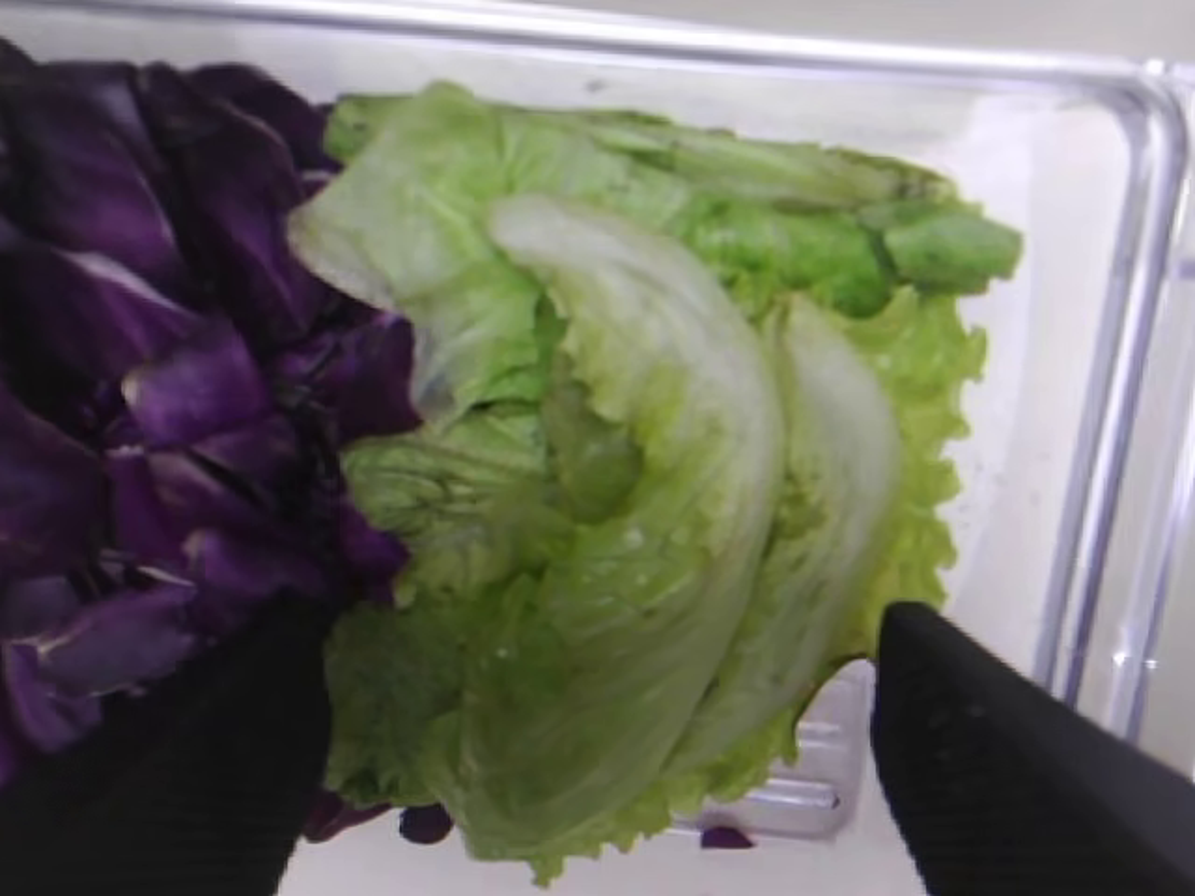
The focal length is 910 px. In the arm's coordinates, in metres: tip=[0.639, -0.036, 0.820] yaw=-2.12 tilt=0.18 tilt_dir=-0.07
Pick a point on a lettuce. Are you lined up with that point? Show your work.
Lettuce: pixel (617, 542)
Going straight down, the gripper lands at: (604, 651)
Error right in the picture ≈ 0.001 m
Error up in the picture ≈ 0.015 m
Picture right, in the arm's axes = (cos(yaw), sin(yaw)) = (cos(-2.12), sin(-2.12)) = (-0.522, -0.853)
Picture up, in the arm's axes = (-sin(yaw), cos(yaw)) = (0.853, -0.522)
Move = error right · picture right + error up · picture up = 0.001 · (-0.522, -0.853) + 0.015 · (0.853, -0.522) = (0.012, -0.009) m
New position = tip + move = (0.639, -0.036) + (0.012, -0.009) = (0.651, -0.045) m
Length of the move = √(0.012² + (-0.009)²) = 0.015 m
Lined up (within 0.02 m)? 0.015 < 0.02, so yes
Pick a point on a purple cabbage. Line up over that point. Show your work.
Purple cabbage: pixel (152, 374)
Going straight down, the gripper lands at: (604, 651)
Error right in the picture ≈ -0.065 m
Error up in the picture ≈ 0.035 m
Picture right, in the arm's axes = (cos(yaw), sin(yaw)) = (cos(-2.12), sin(-2.12)) = (-0.522, -0.853)
Picture up, in the arm's axes = (-sin(yaw), cos(yaw)) = (0.853, -0.522)
Move = error right · picture right + error up · picture up = -0.065 · (-0.522, -0.853) + 0.035 · (0.853, -0.522) = (0.064, 0.037) m
New position = tip + move = (0.639, -0.036) + (0.064, 0.037) = (0.703, 0.001) m
Length of the move = √(0.064² + 0.037²) = 0.074 m
Lined up before moving (within 0.02 m)? 0.074 ≥ 0.02, so no
